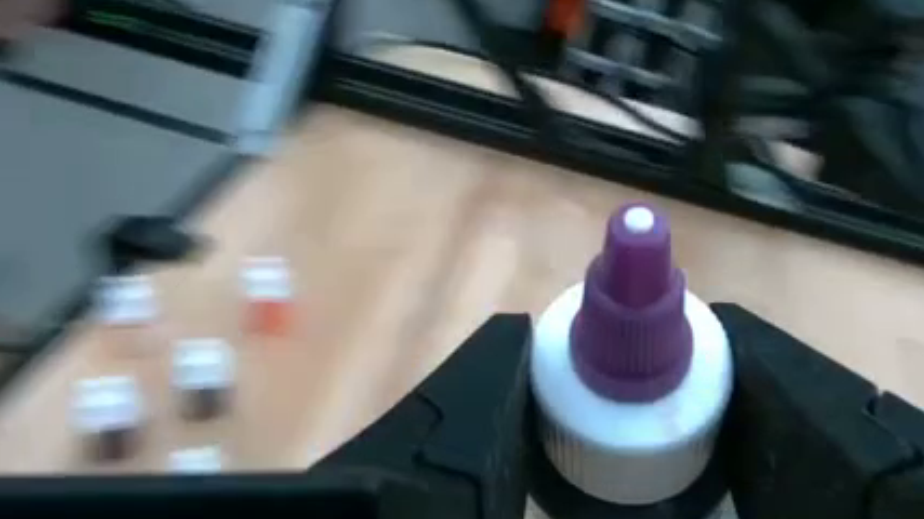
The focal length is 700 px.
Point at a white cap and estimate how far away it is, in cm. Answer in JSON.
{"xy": [109, 394], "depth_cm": 30.7}
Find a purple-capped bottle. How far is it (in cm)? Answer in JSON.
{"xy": [628, 347], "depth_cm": 7.9}
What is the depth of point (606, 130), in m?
0.68
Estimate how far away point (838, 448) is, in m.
0.07
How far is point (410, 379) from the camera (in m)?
0.41
